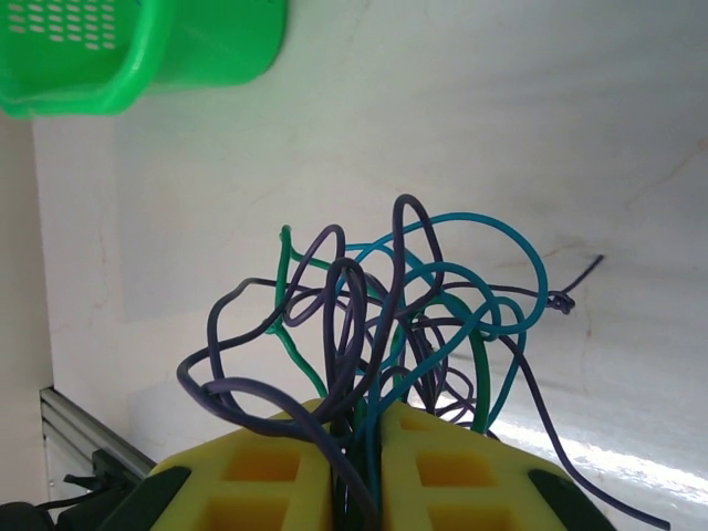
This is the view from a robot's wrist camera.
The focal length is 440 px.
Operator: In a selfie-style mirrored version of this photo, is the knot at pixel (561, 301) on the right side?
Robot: no
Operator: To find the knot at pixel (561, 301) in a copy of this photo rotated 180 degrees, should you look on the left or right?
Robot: left
